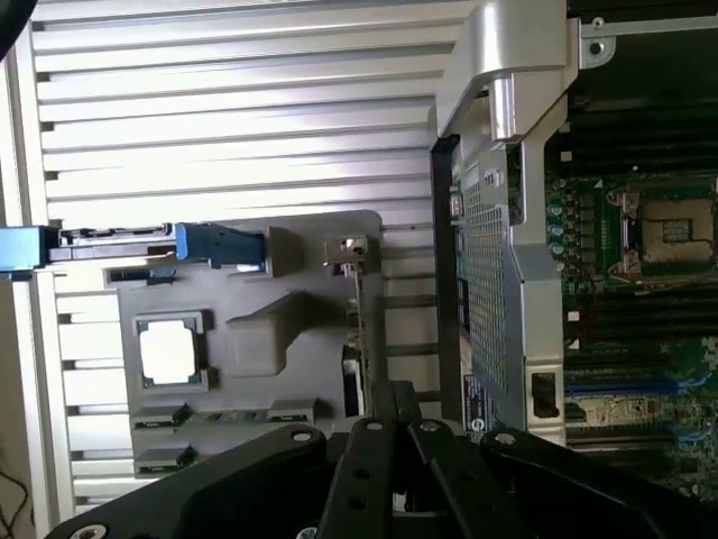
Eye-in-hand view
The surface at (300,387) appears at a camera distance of 36 cm.
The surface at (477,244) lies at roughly 27 cm from the camera.
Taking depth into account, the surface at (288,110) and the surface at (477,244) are 19 cm apart.
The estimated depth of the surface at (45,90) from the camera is 36 cm.
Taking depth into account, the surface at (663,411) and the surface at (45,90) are 56 cm apart.
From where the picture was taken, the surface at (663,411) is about 34 cm away.
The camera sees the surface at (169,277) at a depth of 36 cm.
